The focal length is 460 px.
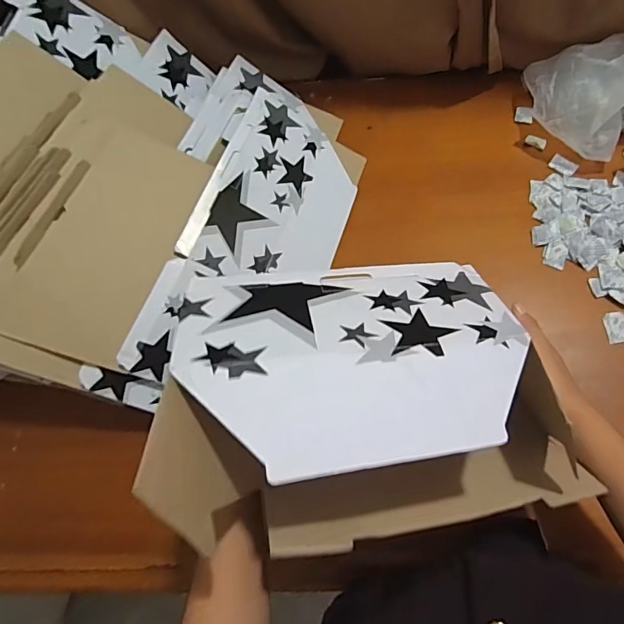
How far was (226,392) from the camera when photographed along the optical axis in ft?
1.054

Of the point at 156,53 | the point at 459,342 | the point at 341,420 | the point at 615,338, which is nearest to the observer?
the point at 341,420

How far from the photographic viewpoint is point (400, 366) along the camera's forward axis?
338 mm

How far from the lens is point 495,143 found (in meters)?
0.685

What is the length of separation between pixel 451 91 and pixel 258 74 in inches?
13.31

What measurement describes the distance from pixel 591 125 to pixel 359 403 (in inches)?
21.82

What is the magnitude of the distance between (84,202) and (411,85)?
0.565 m

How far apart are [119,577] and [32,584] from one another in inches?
3.38

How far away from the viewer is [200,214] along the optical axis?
2.002 feet

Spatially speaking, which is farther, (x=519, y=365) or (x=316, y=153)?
(x=316, y=153)

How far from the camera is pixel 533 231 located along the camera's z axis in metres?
0.616

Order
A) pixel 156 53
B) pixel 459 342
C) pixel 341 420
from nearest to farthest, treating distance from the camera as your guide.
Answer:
pixel 341 420
pixel 459 342
pixel 156 53

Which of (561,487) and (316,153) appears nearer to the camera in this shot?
(561,487)

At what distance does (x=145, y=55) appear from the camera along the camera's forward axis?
2.215ft

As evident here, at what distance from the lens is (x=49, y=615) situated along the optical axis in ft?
4.277

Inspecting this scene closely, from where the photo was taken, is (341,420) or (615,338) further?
(615,338)

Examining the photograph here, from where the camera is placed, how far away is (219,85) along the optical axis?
0.707 meters

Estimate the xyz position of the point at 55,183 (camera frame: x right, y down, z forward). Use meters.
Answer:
(-0.286, -0.153, 0.573)

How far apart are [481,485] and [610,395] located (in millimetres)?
287

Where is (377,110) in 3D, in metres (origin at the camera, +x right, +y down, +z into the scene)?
(0.120, -0.365, 0.773)

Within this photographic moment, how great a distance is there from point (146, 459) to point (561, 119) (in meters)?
0.653

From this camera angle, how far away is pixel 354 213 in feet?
2.285

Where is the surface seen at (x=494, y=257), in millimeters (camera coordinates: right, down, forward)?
(270, -81, 629)
